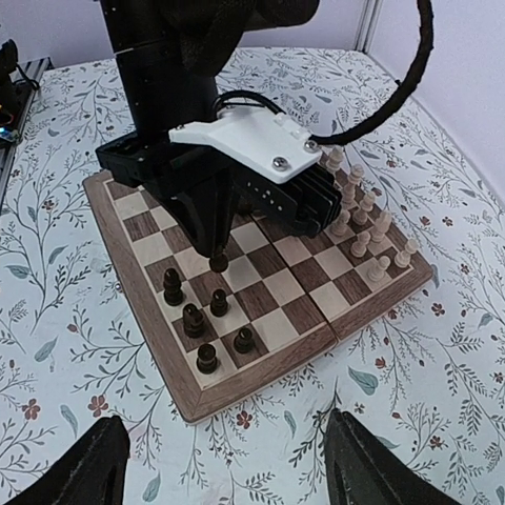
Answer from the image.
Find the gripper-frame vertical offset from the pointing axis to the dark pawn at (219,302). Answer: 0.070 m down
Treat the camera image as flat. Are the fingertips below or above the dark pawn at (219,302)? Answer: below
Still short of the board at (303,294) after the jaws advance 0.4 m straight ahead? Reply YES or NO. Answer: NO
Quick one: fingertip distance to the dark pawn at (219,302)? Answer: 0.188 m
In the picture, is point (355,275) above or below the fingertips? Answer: above
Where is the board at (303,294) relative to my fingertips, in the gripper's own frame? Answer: 0.075 m right; 0.082 m down; 0.204 m forward
